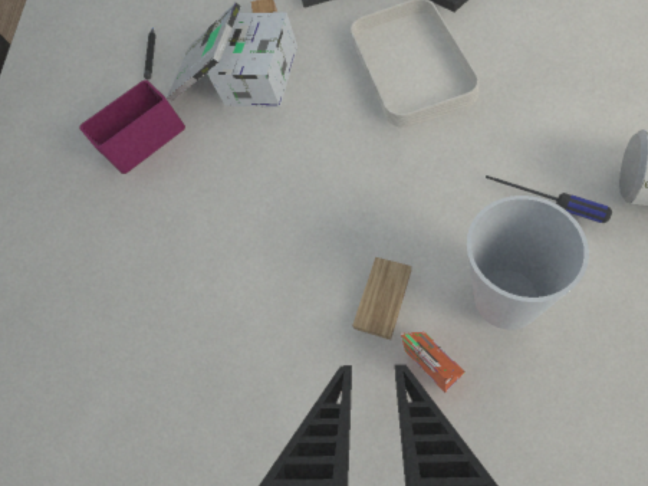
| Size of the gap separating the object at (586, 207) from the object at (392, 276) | 5 in |
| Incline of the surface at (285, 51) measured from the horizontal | 90 deg |
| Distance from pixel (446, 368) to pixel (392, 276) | 4 in |
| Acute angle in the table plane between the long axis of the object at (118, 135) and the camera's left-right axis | 42 deg |
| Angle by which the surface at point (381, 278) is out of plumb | 90 deg |
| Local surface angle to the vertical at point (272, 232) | 90 deg |
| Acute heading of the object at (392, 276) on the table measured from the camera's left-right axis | 70 deg |
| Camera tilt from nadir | 28 deg |
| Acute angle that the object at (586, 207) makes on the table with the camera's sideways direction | 29 deg |
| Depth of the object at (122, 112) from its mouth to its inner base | 2 in |
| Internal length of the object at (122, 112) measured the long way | 3 in |
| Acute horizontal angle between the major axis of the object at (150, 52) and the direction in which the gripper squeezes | 83 deg |
